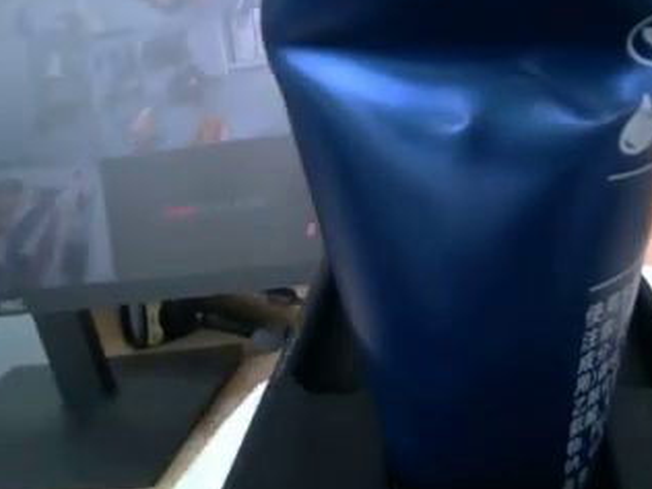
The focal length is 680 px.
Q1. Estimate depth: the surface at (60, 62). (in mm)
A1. I'd say 466 millimetres.

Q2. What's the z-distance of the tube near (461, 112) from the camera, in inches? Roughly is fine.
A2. I'd estimate 2 inches.

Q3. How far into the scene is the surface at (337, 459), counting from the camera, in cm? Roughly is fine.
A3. Estimated at 7 centimetres.

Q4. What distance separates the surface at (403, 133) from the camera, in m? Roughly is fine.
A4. Close to 0.05 metres.

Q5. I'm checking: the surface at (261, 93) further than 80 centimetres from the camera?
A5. no

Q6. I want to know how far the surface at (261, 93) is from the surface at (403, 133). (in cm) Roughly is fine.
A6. About 39 centimetres.

